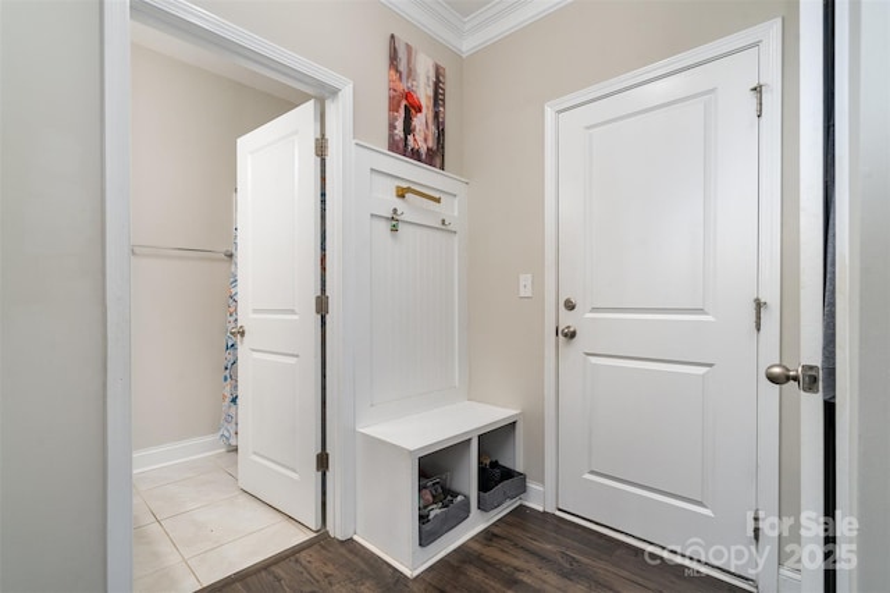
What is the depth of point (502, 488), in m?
2.081
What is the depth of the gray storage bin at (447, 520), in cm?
179.6
